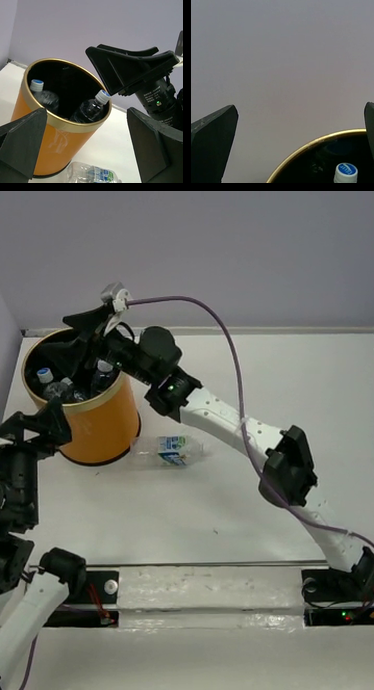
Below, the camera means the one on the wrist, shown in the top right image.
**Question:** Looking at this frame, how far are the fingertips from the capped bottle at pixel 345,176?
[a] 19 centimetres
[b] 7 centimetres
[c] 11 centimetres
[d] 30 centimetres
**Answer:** a

